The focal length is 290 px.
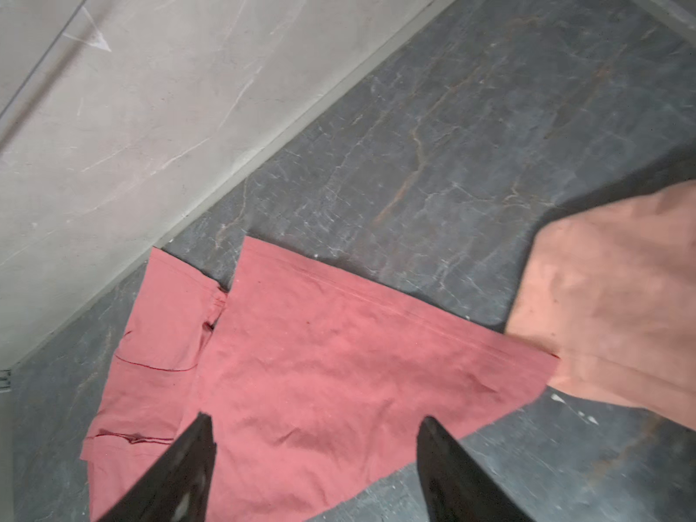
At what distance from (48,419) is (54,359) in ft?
0.323

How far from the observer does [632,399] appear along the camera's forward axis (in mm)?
210

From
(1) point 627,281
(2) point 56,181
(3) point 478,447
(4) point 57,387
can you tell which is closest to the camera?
(1) point 627,281

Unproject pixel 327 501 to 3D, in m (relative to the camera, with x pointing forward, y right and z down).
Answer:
(0.303, -0.023, 0.234)

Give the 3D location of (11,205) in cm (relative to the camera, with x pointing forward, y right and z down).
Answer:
(31.0, -41.0, -6.4)

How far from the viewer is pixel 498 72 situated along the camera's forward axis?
326mm

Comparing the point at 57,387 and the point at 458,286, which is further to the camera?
the point at 57,387

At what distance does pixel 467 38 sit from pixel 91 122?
42.4 centimetres

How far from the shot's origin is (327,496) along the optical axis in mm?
304

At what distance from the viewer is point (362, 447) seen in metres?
0.302

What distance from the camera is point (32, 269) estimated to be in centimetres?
40.0

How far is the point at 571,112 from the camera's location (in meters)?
0.297

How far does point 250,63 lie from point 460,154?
0.254 m

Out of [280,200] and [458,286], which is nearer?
[458,286]

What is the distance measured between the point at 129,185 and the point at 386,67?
1.213 ft

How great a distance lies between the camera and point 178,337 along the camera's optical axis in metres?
0.407

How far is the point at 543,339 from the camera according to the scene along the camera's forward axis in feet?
0.850

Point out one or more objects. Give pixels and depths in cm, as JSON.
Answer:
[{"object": "peach t-shirt", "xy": [640, 290], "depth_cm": 22.1}]
